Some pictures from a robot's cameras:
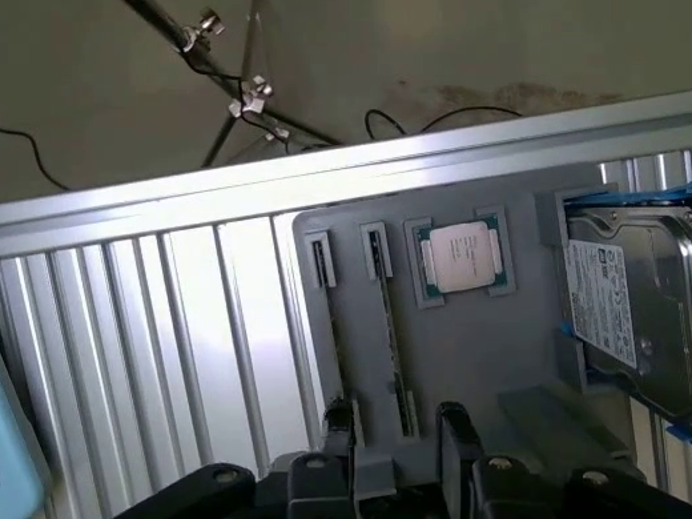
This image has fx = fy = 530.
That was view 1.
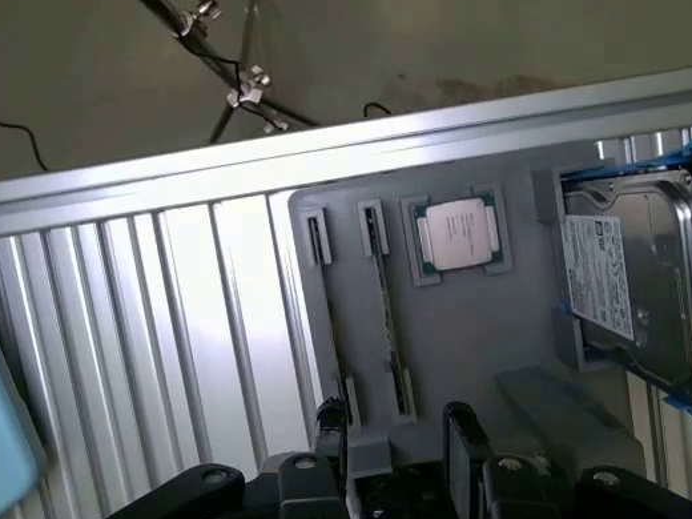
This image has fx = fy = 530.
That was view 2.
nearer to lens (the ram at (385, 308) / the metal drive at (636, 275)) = metal drive
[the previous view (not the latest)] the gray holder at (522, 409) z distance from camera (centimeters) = 32
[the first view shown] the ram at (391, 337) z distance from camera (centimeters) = 34
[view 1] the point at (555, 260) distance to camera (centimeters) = 34
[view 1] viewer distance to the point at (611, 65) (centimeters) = 118
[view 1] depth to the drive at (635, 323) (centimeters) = 25
